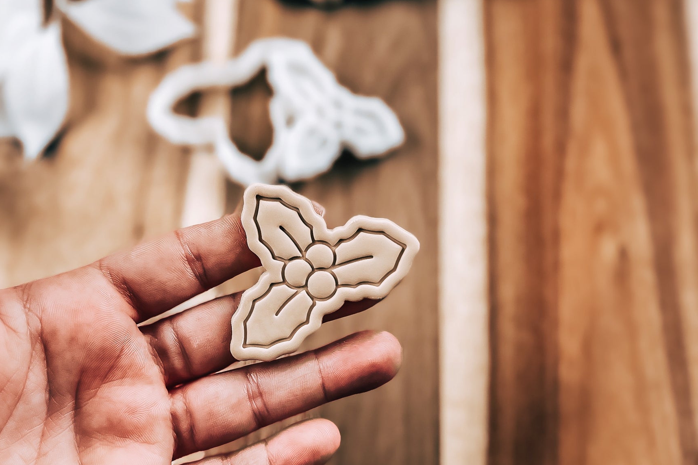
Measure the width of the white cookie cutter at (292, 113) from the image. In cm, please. 4.8 cm.
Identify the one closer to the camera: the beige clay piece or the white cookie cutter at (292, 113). The beige clay piece.
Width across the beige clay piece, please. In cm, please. 5.1 cm.
